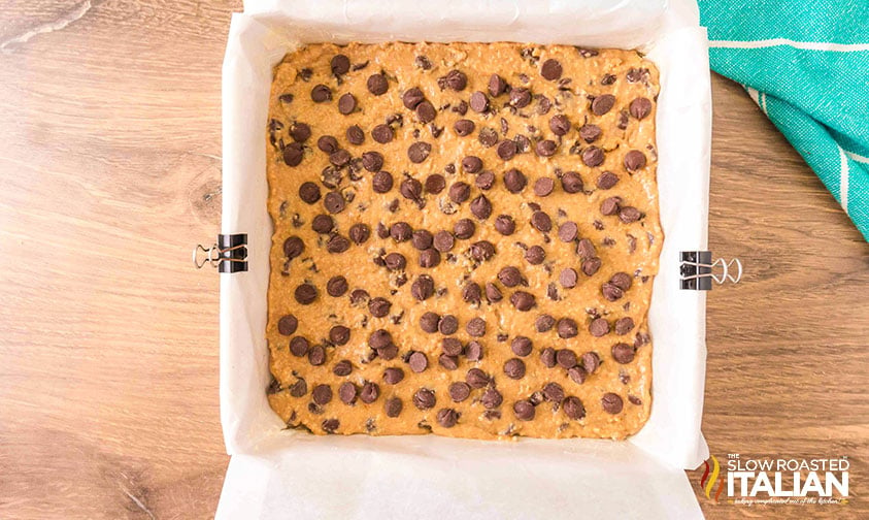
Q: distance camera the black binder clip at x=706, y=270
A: about 37 centimetres
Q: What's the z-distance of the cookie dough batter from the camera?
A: about 40 centimetres
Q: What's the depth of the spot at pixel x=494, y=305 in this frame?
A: about 40 centimetres
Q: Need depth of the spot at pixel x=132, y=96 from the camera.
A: about 42 centimetres
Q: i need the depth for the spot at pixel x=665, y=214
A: about 40 centimetres
